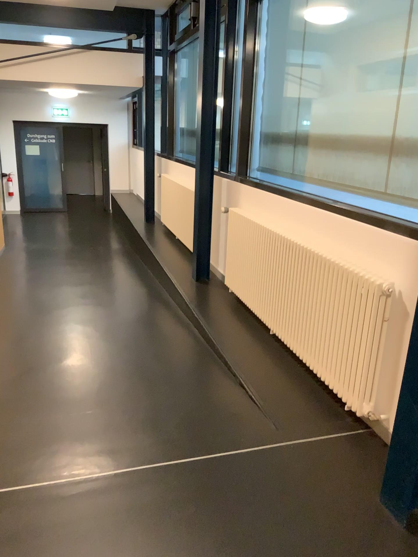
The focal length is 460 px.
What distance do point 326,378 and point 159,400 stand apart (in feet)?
3.28

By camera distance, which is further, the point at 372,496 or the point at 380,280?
the point at 380,280

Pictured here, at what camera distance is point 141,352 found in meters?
3.51

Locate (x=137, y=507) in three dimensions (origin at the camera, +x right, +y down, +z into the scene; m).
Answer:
(-0.30, 0.98, 1.93)

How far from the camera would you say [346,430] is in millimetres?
2492

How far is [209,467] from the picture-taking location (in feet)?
7.14

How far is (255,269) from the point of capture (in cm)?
375

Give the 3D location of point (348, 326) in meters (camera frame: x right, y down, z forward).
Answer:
(0.75, 0.29, 2.50)

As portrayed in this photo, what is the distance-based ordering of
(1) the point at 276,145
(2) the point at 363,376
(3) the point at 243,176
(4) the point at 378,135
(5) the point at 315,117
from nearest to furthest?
(2) the point at 363,376
(4) the point at 378,135
(5) the point at 315,117
(1) the point at 276,145
(3) the point at 243,176

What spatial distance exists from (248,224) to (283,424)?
5.97 feet

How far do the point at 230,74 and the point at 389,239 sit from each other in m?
2.66

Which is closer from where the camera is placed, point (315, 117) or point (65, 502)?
point (65, 502)

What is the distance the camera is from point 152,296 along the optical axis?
4930 mm

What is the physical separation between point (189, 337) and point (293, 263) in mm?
1215

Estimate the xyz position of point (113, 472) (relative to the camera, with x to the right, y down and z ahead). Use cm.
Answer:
(-43, 91, 212)

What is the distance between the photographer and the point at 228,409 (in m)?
2.69

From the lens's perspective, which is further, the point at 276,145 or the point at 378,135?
the point at 276,145

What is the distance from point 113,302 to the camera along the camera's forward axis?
15.3 ft

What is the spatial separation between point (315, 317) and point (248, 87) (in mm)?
2376

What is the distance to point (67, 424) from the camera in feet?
8.18

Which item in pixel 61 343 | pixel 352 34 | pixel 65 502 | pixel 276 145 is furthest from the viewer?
pixel 276 145

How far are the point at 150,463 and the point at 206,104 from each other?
133 inches

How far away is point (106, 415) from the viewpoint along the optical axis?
8.50 ft
